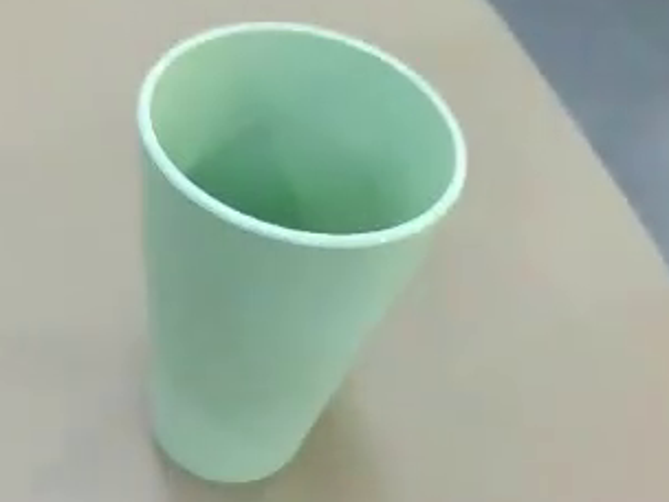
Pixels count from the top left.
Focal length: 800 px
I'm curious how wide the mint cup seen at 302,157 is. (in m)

0.078 m

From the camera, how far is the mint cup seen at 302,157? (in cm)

26.0 cm

